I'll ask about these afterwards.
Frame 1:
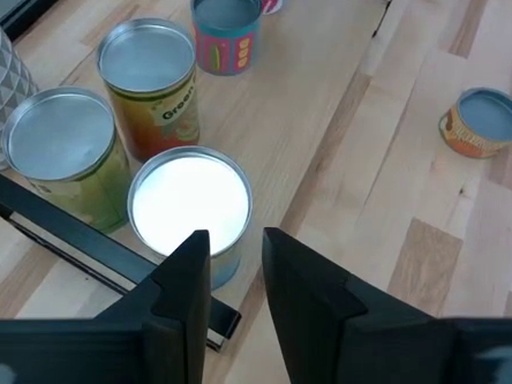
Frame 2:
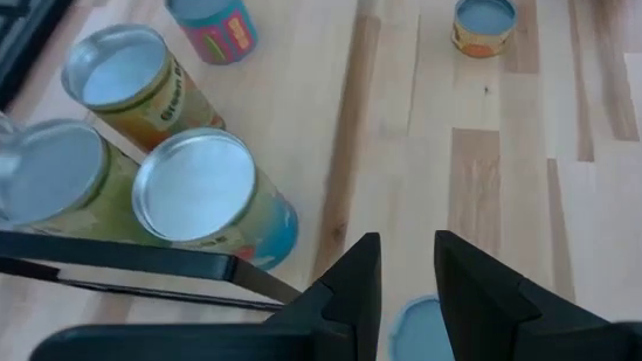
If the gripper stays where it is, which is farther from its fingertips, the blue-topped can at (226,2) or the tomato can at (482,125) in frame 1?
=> tomato can
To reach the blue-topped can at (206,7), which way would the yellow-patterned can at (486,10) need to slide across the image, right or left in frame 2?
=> left
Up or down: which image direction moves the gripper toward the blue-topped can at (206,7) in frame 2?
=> up
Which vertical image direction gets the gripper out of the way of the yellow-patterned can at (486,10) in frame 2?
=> down
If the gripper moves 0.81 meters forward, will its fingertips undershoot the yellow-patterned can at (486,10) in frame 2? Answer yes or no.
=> no
